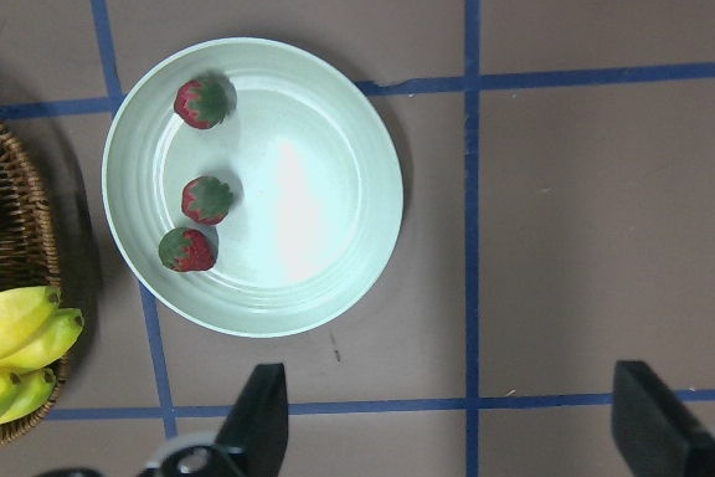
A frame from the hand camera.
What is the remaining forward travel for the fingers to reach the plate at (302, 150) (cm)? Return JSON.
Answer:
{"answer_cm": 24.3}
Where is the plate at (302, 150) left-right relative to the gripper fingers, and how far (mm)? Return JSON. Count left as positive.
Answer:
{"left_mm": 87}
